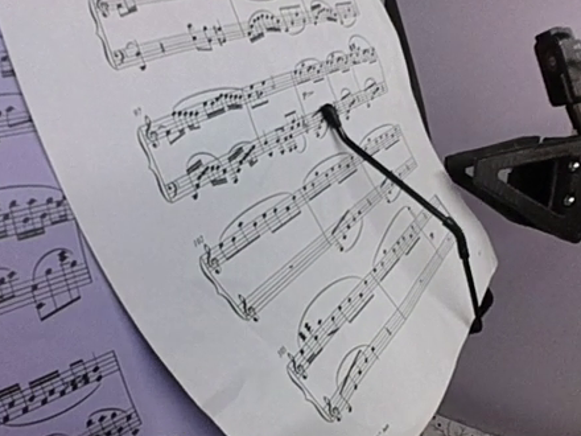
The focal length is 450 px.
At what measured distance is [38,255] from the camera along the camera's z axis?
109mm

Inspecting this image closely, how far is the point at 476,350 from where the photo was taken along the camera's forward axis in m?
0.696

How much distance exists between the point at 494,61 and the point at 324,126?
0.517m

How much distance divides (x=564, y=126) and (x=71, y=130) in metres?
0.627

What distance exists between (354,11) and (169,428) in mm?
215

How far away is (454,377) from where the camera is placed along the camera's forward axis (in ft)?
2.404

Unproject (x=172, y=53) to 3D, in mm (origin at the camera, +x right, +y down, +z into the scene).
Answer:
(-41, -56, 144)

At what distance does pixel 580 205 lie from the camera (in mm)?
230

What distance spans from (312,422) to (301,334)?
32 millimetres

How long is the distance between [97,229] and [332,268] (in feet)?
0.303

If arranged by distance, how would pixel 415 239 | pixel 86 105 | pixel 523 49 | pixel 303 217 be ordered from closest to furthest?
pixel 86 105 < pixel 303 217 < pixel 415 239 < pixel 523 49

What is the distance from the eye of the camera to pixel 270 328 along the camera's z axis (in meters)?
0.150

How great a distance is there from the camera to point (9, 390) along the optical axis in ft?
0.315

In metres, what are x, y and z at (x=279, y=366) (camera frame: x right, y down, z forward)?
(-0.004, 0.050, 0.147)

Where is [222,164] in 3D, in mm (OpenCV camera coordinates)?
(-24, -19, 156)

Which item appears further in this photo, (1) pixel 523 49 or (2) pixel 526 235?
(2) pixel 526 235

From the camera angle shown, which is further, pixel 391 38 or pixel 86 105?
pixel 391 38

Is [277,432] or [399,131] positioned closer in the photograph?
[277,432]

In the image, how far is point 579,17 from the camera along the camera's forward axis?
49.2 centimetres

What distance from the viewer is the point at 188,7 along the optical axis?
0.150 meters

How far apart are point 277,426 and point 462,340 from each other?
11.6 cm

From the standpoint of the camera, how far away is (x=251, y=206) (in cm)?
16.2

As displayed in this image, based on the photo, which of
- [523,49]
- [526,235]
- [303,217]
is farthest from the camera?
[526,235]
